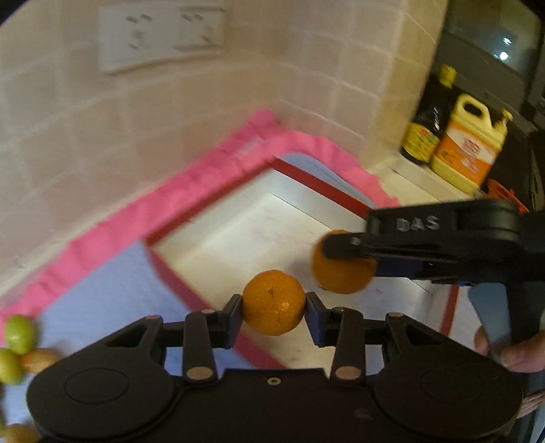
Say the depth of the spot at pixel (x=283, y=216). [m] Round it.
roughly 0.37 m
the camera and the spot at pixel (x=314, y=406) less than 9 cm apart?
yes
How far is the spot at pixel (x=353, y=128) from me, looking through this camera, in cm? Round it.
roughly 38 cm
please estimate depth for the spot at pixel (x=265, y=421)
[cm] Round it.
roughly 4 cm
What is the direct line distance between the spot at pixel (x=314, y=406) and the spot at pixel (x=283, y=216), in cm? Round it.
roughly 33 cm
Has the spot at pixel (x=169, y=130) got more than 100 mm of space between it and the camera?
yes
